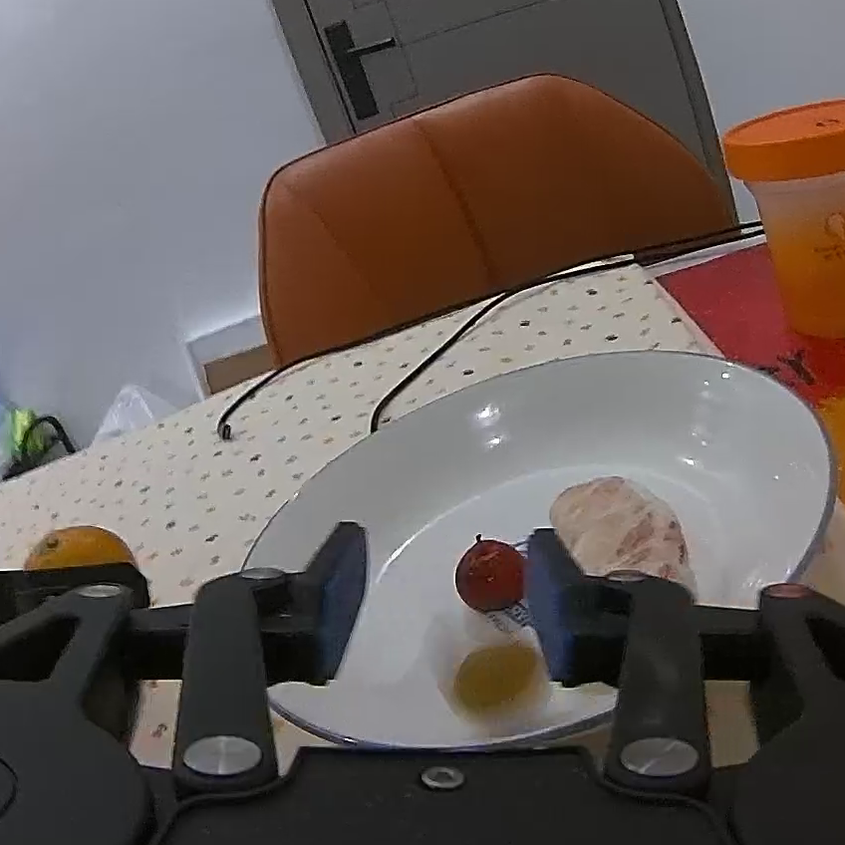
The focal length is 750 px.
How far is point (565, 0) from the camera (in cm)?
155.1
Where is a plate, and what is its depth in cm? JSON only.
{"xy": [711, 436], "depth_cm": 26.2}
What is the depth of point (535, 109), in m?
0.744
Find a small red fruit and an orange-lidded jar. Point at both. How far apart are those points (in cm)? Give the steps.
Small red fruit: at (490, 571), depth ≈ 24.2 cm
Orange-lidded jar: at (822, 166), depth ≈ 29.8 cm
Offset across the image ≈ 22.2 cm
Depth offset = 29.8 - 24.2 = 5.6 cm
Distance = sqrt(offset across the image^2 + depth offset^2) = sqrt(22.2^2 + 5.6^2) = 22.9 cm
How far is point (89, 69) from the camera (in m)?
1.585
